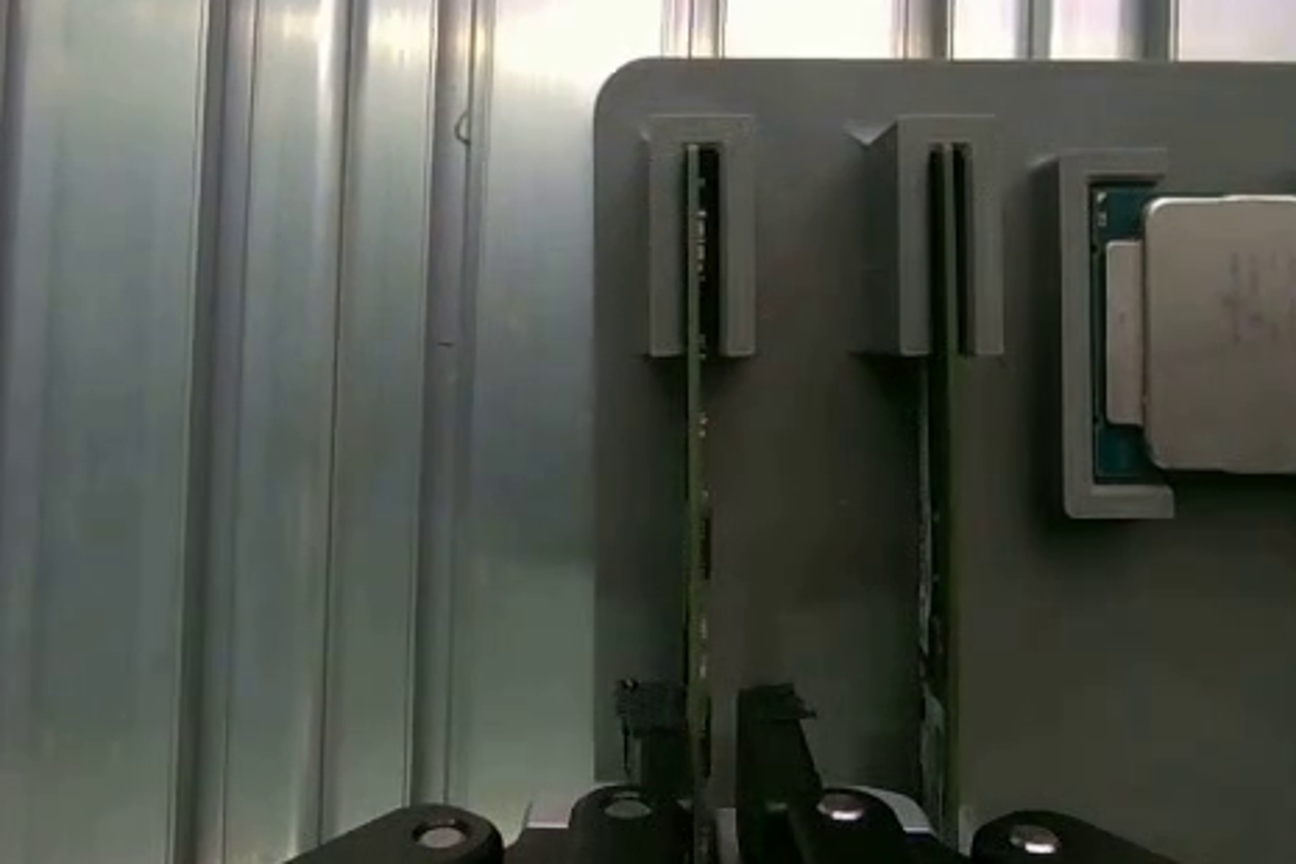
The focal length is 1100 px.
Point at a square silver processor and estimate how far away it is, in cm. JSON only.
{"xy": [1263, 288], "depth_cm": 16.9}
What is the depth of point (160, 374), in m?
0.187
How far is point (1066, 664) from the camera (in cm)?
18.0
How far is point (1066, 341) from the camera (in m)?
0.172
